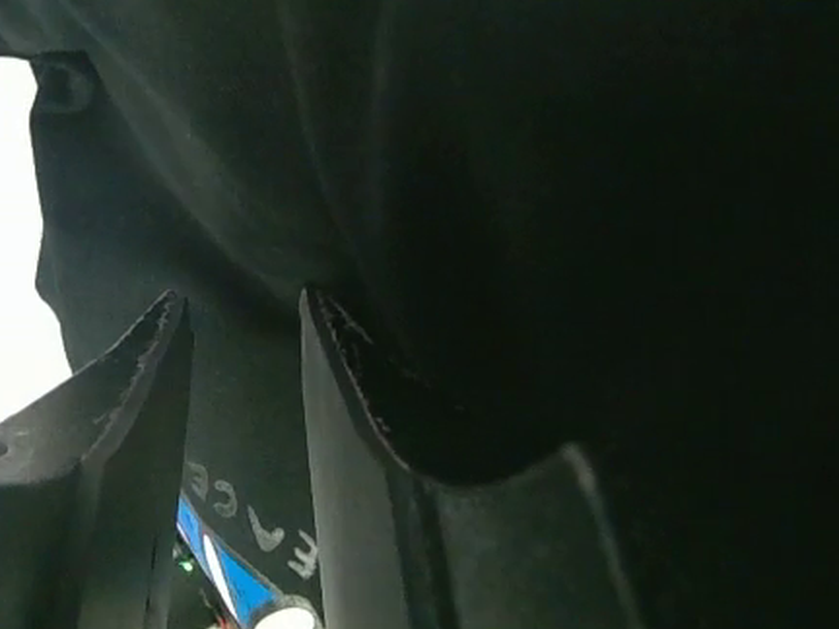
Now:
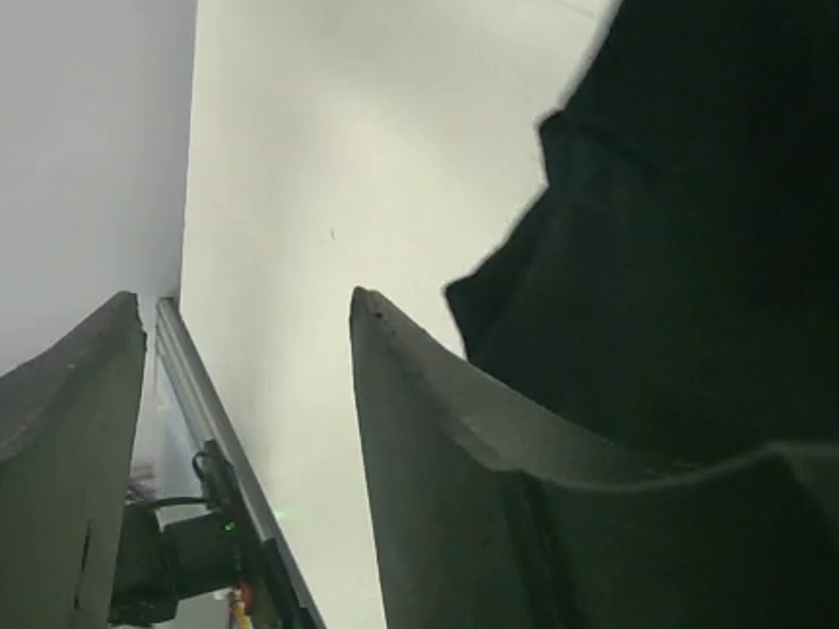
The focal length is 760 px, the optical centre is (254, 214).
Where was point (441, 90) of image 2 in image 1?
hidden
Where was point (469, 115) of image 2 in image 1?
hidden
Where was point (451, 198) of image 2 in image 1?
hidden
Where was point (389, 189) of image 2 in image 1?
hidden
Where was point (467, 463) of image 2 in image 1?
on the gripper
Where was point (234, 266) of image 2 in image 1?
hidden
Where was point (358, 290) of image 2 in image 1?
moved
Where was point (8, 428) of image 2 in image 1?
on the gripper
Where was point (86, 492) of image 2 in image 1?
on the gripper
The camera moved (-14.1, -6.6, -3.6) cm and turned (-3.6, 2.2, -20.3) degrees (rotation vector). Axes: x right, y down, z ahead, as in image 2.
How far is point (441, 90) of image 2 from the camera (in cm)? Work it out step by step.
Same point in image 1: hidden, so can't triangulate
Depth ≈ 33.9 cm
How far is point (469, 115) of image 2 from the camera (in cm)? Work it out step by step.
Same point in image 1: hidden, so can't triangulate
Depth ≈ 32.2 cm
